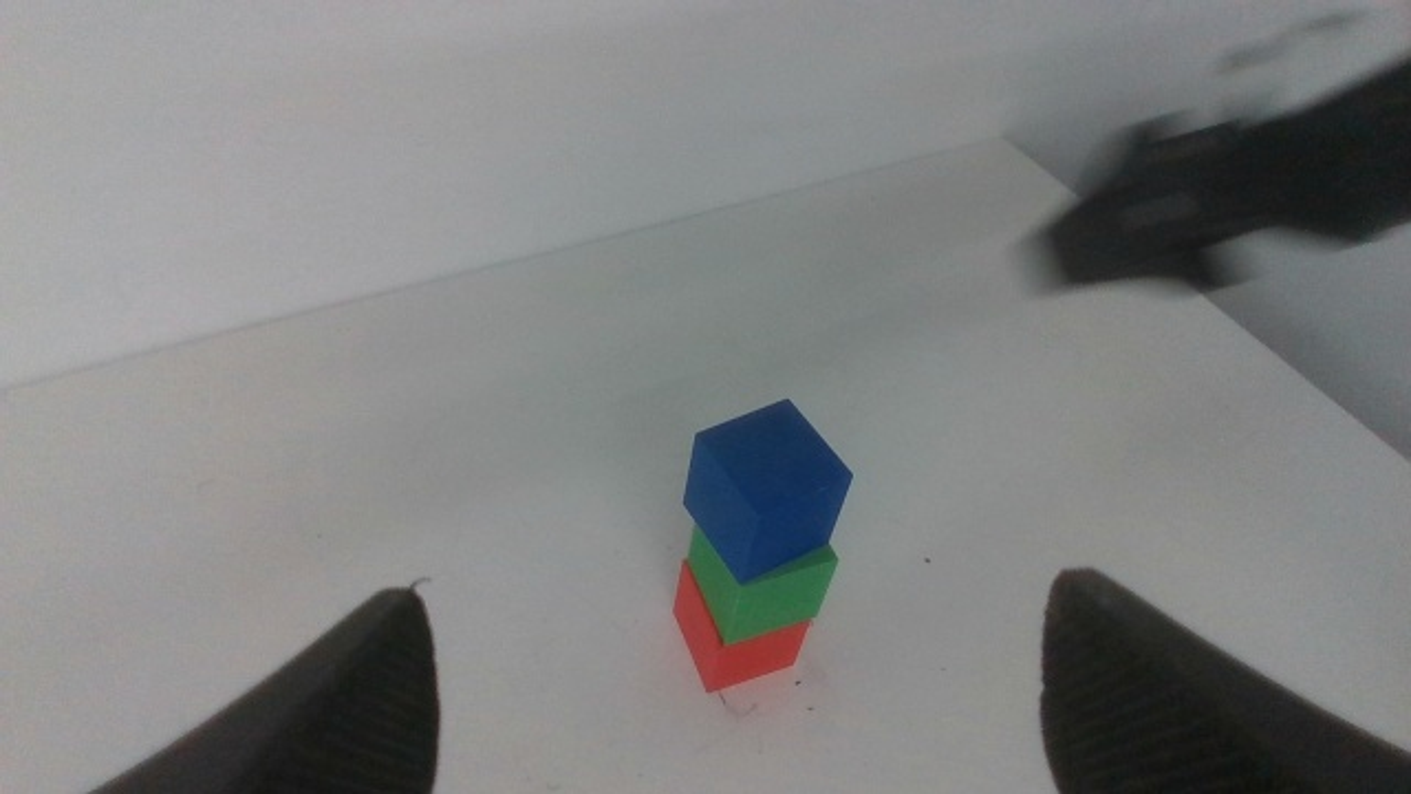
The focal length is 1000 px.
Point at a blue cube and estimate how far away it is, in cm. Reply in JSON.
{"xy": [766, 481], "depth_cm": 43.2}
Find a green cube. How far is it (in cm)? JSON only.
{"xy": [772, 603], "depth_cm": 46.3}
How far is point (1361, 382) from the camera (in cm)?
85.3
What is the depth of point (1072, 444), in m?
0.676
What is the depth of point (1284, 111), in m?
0.310
